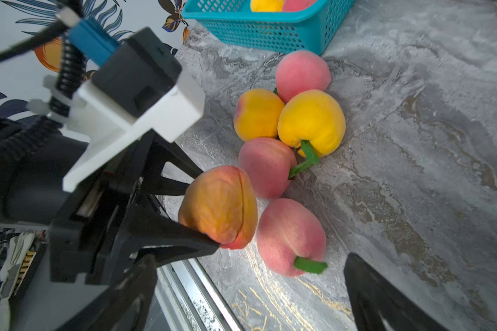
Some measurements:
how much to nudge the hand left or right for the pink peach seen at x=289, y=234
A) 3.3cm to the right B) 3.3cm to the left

A

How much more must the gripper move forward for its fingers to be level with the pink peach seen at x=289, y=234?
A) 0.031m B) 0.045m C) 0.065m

C

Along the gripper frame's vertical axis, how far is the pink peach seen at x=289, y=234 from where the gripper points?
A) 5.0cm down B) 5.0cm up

A

